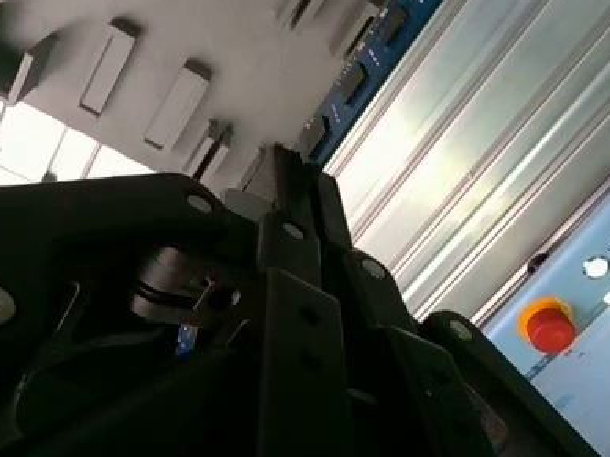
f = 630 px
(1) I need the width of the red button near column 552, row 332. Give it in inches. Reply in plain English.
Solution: A gripper closing on the red button near column 552, row 332 needs an opening of about 1.0in.
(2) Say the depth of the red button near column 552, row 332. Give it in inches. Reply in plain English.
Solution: From the viewpoint of this photo, the red button near column 552, row 332 is 15.8in away.
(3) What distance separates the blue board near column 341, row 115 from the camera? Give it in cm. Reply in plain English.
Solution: The z-distance from the camera to the blue board near column 341, row 115 is 16.8cm.
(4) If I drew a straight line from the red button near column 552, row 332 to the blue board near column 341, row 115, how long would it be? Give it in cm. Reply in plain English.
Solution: A straight line from the red button near column 552, row 332 to the blue board near column 341, row 115 would be 30.5cm long.
